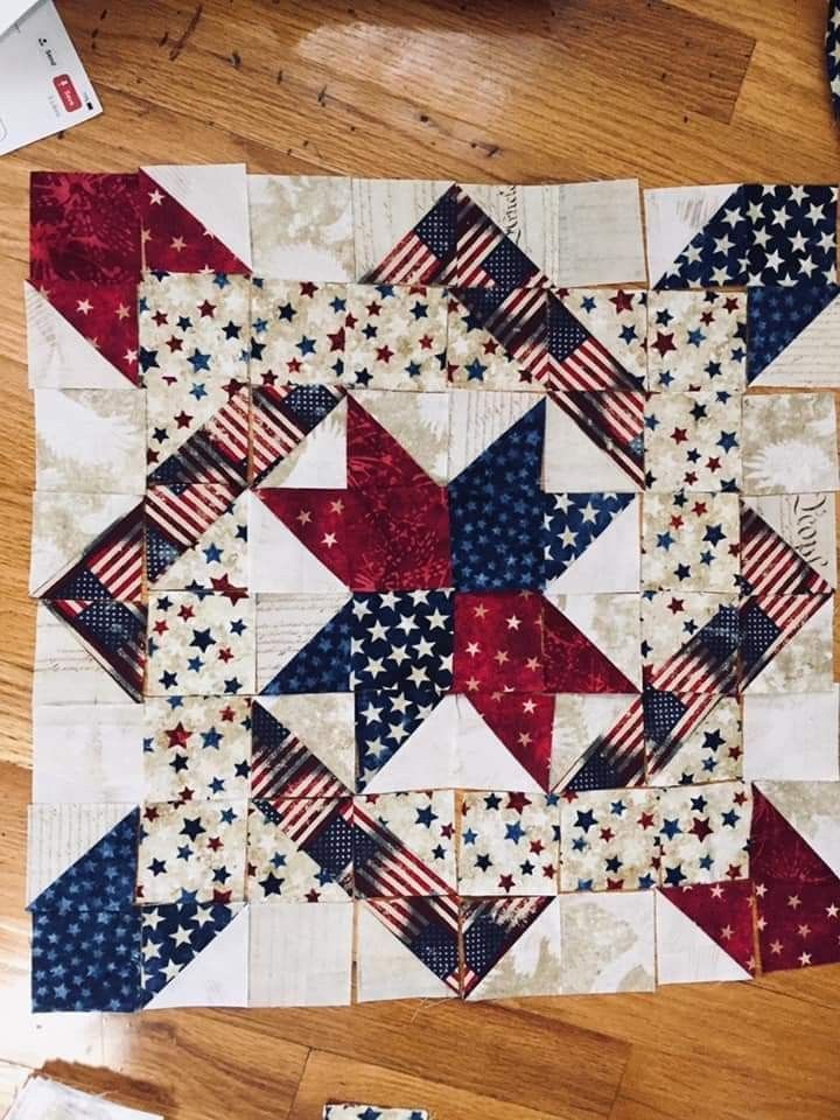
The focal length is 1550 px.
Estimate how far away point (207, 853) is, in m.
0.97
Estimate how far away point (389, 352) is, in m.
0.97
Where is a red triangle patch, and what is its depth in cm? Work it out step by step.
Pixel: (180, 236)
Edges: (140, 201), (247, 274)
Size in pixels = √((247 − 140)² + (274 − 201)²) = 130 px
Actual size ≈ 8.1 cm
Distance from the camera = focal length × actual size ÷ size in pixels = 1550 × 8.1 ÷ 130 = 96.6 cm
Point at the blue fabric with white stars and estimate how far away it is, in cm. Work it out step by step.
Pixel: (85, 960)
Edges: (32, 971), (139, 950)
Size in pixels = √((139 − 32)² + (971 − 950)²) = 109 px
Actual size ≈ 6.8 cm
Distance from the camera = focal length × actual size ÷ size in pixels = 1550 × 6.8 ÷ 109 = 96.7 cm
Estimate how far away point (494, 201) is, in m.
0.98
